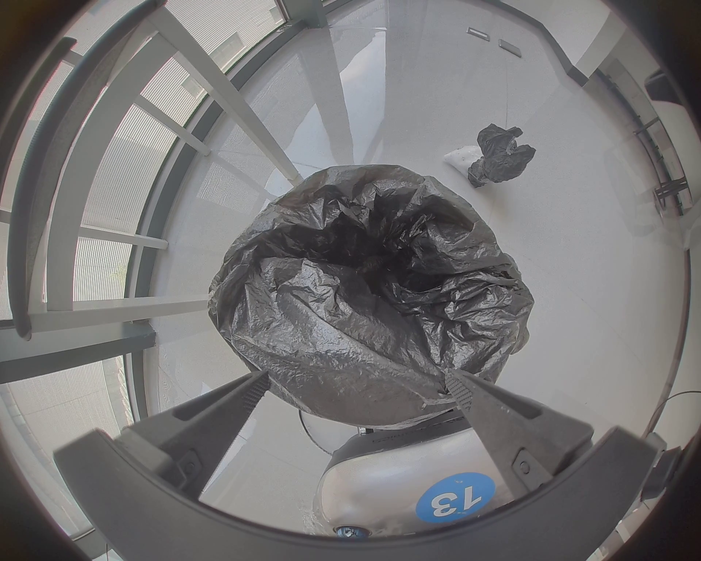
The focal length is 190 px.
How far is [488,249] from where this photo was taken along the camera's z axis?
0.128m

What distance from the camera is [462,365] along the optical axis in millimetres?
132

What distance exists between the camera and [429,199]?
0.139 metres

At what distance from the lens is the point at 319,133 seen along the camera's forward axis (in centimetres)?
40.2

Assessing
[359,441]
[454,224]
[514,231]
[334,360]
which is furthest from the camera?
[514,231]

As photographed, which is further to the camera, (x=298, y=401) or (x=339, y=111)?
(x=339, y=111)

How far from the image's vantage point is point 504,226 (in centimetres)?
34.7

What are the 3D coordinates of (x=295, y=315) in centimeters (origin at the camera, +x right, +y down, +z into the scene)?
(-3.9, 2.4, 13.1)

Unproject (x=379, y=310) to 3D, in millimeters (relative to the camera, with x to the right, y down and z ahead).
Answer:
(27, 26, 167)

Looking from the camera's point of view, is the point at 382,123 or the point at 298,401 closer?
the point at 298,401

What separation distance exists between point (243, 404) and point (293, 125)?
0.598m

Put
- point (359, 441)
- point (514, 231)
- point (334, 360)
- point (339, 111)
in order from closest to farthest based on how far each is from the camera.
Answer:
point (334, 360) < point (359, 441) < point (514, 231) < point (339, 111)

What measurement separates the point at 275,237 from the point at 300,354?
0.094 metres

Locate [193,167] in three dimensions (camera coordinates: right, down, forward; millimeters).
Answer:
(-516, -377, 448)

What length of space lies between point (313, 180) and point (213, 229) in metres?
0.454

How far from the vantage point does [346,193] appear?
14.9 cm

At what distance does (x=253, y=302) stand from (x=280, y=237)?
5.7 centimetres

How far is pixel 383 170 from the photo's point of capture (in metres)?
0.143

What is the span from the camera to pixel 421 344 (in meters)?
0.157

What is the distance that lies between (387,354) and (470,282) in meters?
0.092

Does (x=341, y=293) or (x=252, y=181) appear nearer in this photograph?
(x=341, y=293)

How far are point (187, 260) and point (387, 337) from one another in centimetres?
60.2

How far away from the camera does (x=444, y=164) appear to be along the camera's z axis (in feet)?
1.197
